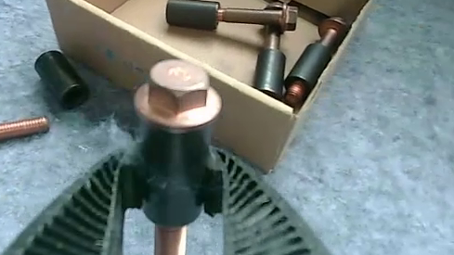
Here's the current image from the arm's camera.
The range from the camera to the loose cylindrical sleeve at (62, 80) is two hundred thirty-two millimetres.
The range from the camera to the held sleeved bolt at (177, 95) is ninety-six millimetres.
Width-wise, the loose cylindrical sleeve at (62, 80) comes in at twenty millimetres.
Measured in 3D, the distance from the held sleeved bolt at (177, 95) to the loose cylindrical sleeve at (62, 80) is one hundred fifty-three millimetres.
